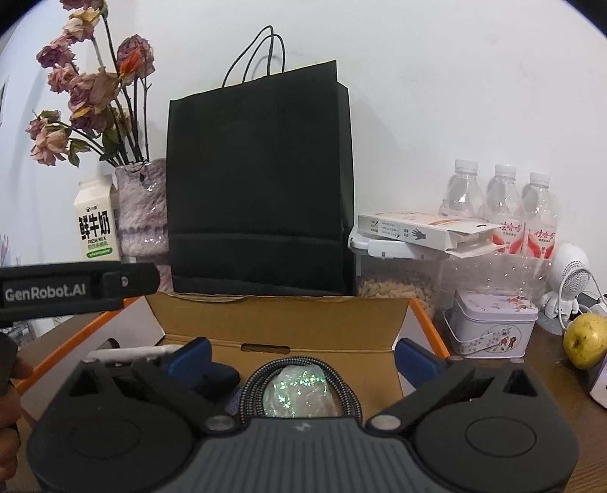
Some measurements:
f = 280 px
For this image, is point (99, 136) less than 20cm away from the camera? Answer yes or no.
no
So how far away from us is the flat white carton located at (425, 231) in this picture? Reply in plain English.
25.4cm or so.
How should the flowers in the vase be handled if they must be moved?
They should be moved gently by holding the vase steady, as the petals look dry and could easily break off.
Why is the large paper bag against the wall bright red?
The large paper bag is not bright red; it is black.
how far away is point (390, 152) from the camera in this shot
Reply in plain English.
I'd estimate 36.1cm.
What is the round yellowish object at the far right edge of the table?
It appears to be a piece of yellowish fruit with a speckled skin.
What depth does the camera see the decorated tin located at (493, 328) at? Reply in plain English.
25.9cm.
